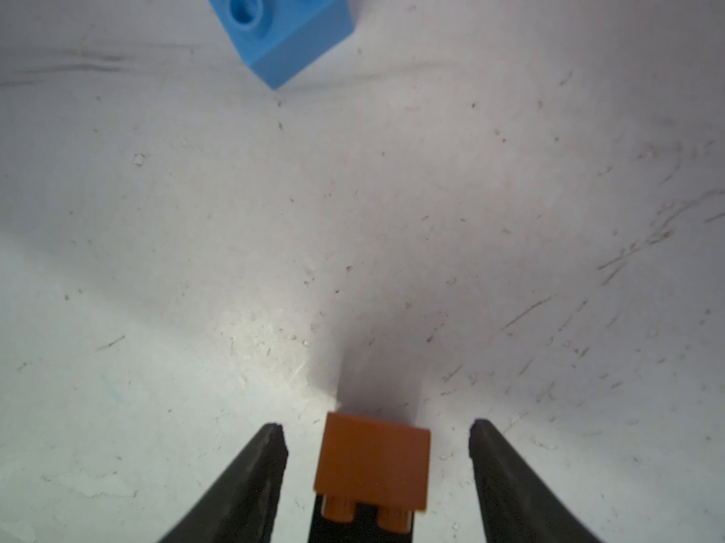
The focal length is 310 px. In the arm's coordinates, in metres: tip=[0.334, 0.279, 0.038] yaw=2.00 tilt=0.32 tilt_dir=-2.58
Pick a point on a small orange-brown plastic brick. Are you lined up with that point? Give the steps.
Small orange-brown plastic brick: pixel (372, 460)
Spot straight below the gripper: (375, 439)
Gap right in the image: about 0.000 m
Gap up in the image: about -0.002 m
Image right, in the arm's axes = (cos(yaw), sin(yaw)) = (cos(2.00), sin(2.00)) = (-0.416, 0.909)
Image up, in the arm's axes = (-sin(yaw), cos(yaw)) = (-0.909, -0.416)
Move = gap right * image right + gap up * image up = 0.000 * (-0.416, 0.909) + (-0.002) * (-0.909, -0.416) = (0.002, 0.001) m
Goal = tip + move = (0.334, 0.279) + (0.002, 0.001) = (0.336, 0.280) m
Distance to move = sqrt(0.002^2 + 0.001^2) = 0.002 m
Lined up (within 0.02 m)? 0.002 < 0.02, so yes
